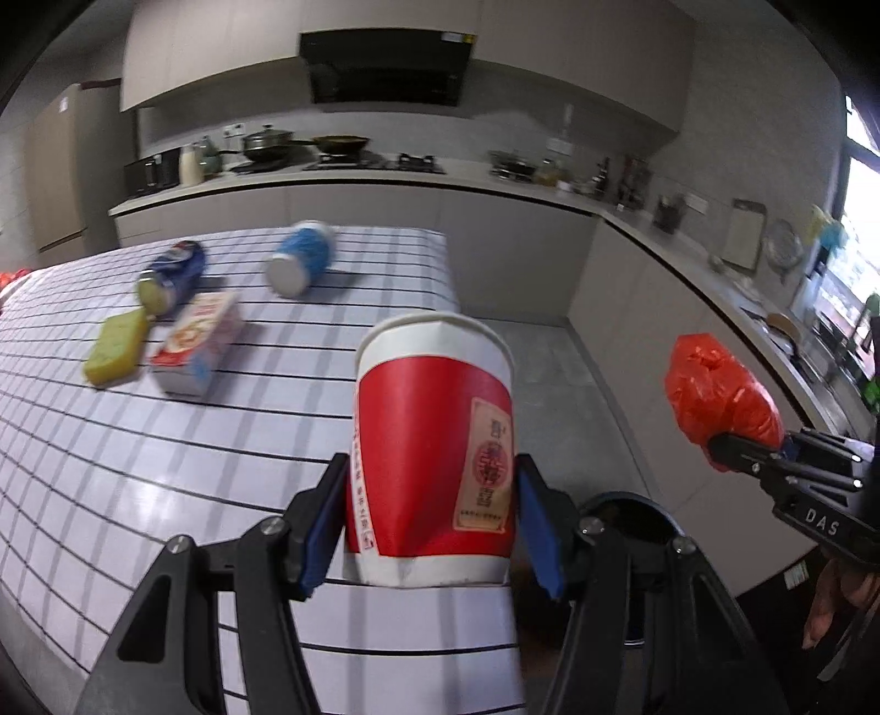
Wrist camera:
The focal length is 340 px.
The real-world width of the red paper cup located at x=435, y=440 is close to 1.9 inches.
